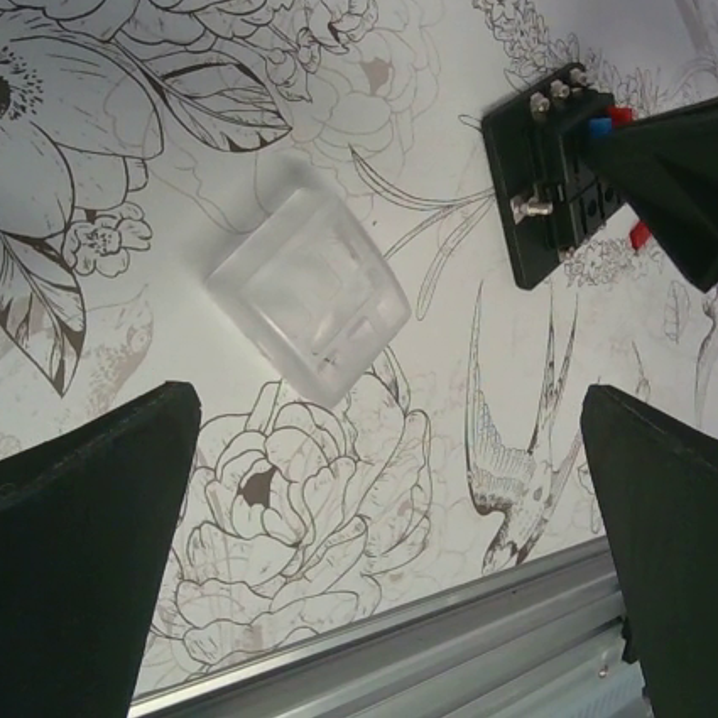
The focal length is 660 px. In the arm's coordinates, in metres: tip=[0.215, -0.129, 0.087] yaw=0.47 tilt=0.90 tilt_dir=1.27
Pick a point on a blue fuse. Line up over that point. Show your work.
Blue fuse: at (600, 127)
Spot straight below the gripper: (203, 319)
Gap right in the picture ~ 0.177 m
Gap up in the picture ~ 0.058 m
Picture right, in the arm's axes = (cos(yaw), sin(yaw)) = (cos(0.47), sin(0.47)) = (0.892, 0.453)
Picture up, in the arm's axes = (-sin(yaw), cos(yaw)) = (-0.453, 0.892)
Move = gap right * picture right + gap up * picture up = 0.177 * (0.892, 0.453) + 0.058 * (-0.453, 0.892) = (0.132, 0.132) m
New position = tip + move = (0.215, -0.129) + (0.132, 0.132) = (0.347, 0.003) m
Length of the move = sqrt(0.132**2 + 0.132**2) = 0.187 m
Already lined up (within 0.02 m)? 0.187 >= 0.02, so no
